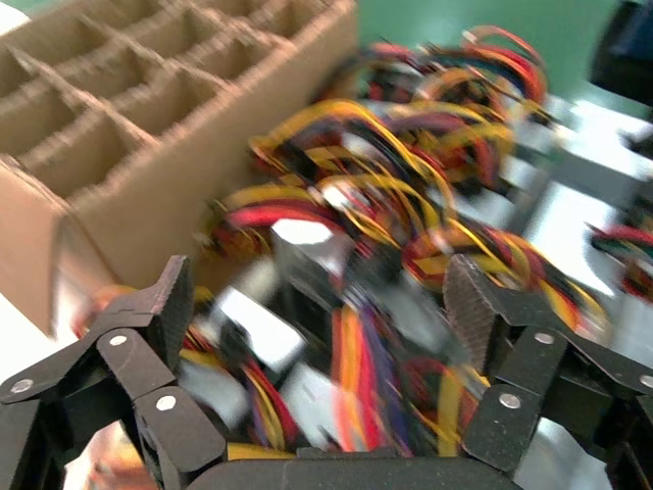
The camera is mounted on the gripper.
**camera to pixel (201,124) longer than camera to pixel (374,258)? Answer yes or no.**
yes

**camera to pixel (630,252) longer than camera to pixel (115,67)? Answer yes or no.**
no

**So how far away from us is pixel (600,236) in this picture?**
Somewhere near 35.4 centimetres.

